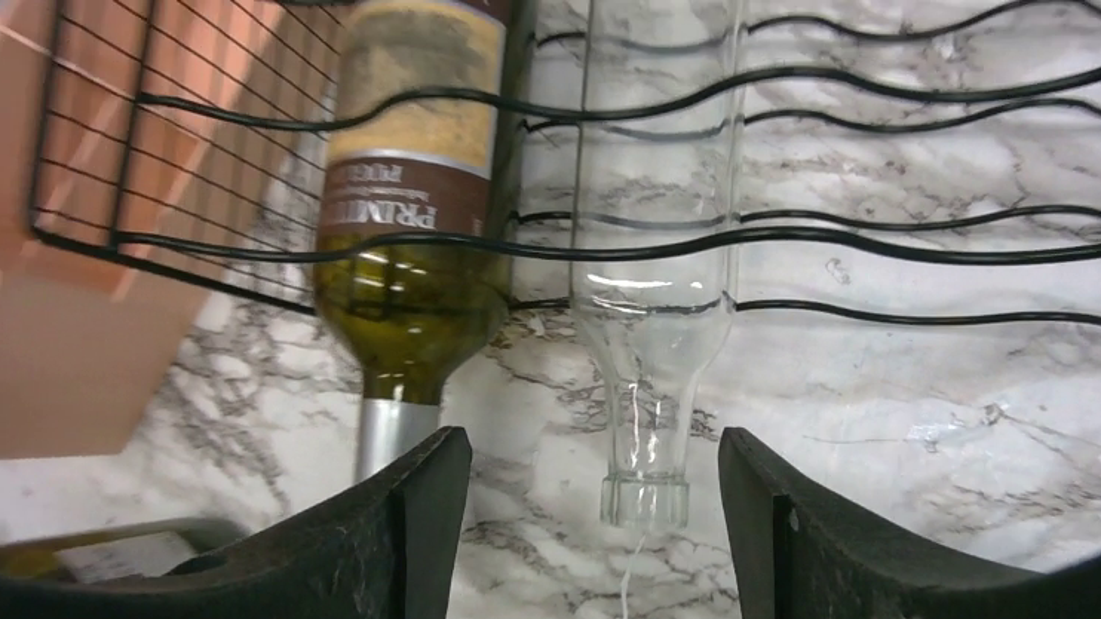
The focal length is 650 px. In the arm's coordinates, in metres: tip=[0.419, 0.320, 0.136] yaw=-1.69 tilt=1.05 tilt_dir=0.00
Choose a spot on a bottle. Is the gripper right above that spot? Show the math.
Bottle: at (420, 164)
Going straight down, the gripper lands at: (668, 454)
Error right in the picture ≈ -0.070 m
Error up in the picture ≈ 0.094 m
Picture right, in the arm's axes = (cos(yaw), sin(yaw)) = (cos(-1.69), sin(-1.69)) = (-0.119, -0.993)
Picture up, in the arm's axes = (-sin(yaw), cos(yaw)) = (0.993, -0.119)
Move = error right * picture right + error up * picture up = -0.070 * (-0.119, -0.993) + 0.094 * (0.993, -0.119) = (0.102, 0.058) m
New position = tip + move = (0.419, 0.320) + (0.102, 0.058) = (0.521, 0.378) m
Distance to move = sqrt(0.102^2 + 0.058^2) = 0.117 m
Lined up (within 0.02 m)? 0.117 >= 0.02, so no
